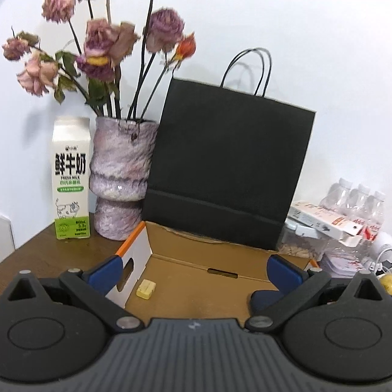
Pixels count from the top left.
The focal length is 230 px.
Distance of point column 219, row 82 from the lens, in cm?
43.2 cm
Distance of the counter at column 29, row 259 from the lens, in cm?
31.0 cm
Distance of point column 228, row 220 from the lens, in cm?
39.6 cm
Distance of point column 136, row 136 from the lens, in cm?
36.0 cm
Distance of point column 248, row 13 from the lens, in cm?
37.1 cm
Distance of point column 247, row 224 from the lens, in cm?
39.3 cm
